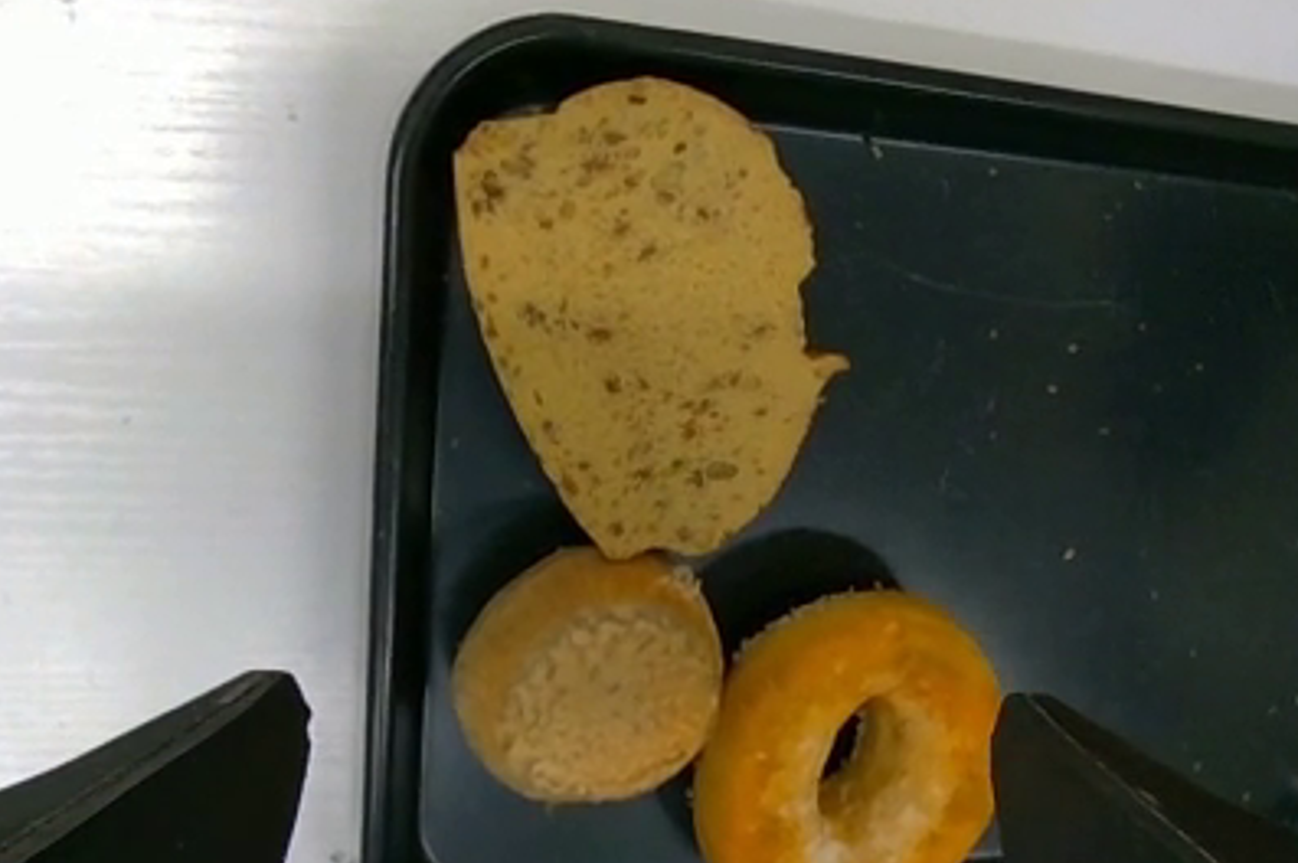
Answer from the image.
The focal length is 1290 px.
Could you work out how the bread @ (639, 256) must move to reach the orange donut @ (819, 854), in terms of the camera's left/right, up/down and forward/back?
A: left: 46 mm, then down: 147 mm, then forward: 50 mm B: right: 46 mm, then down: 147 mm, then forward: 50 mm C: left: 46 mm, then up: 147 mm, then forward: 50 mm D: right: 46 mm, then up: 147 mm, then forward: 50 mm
B
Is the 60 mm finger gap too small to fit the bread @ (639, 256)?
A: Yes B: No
A
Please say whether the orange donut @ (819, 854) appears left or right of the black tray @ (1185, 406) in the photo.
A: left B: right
A
